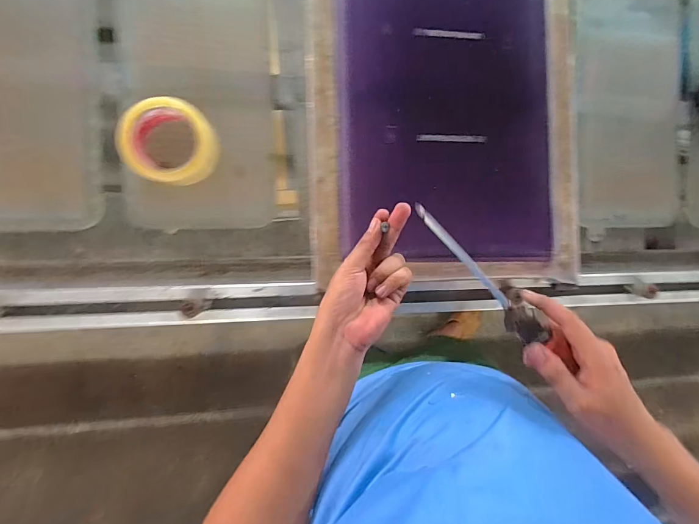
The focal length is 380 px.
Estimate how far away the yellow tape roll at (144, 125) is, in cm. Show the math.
Edges: (115, 141), (219, 141)
Physical span ≈ 13.7 cm
Apparent span = 219 − 115 = 104 px
Depth = focal length × physical span ÷ apparent span = 380 × 13.7 ÷ 104 = 50.1 cm
